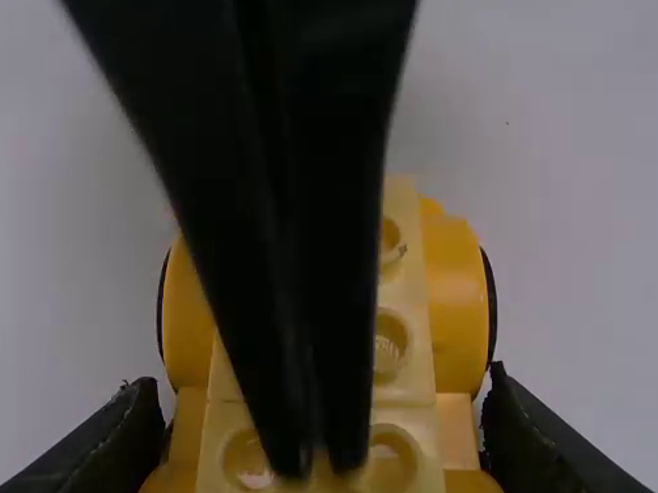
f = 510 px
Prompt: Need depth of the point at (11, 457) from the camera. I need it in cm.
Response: 10.2 cm

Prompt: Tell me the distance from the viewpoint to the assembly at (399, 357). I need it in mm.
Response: 72 mm

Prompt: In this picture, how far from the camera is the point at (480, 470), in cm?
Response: 7.0 cm

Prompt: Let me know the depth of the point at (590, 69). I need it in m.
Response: 0.156 m

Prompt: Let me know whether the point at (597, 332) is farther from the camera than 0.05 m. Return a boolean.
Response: True

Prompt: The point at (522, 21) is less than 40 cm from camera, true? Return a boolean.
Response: True

